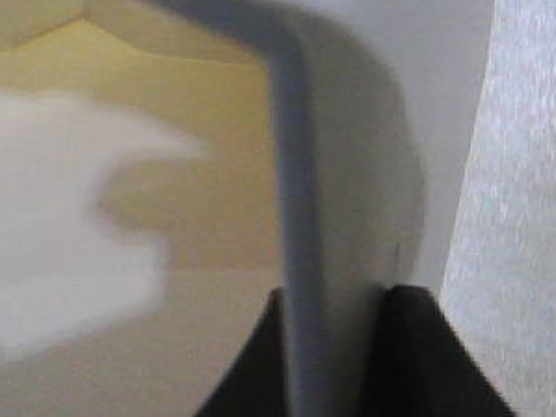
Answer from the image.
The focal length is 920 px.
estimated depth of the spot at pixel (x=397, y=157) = 4.3 inches
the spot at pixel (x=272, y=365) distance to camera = 3.8 inches
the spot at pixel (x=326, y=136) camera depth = 2.9 inches
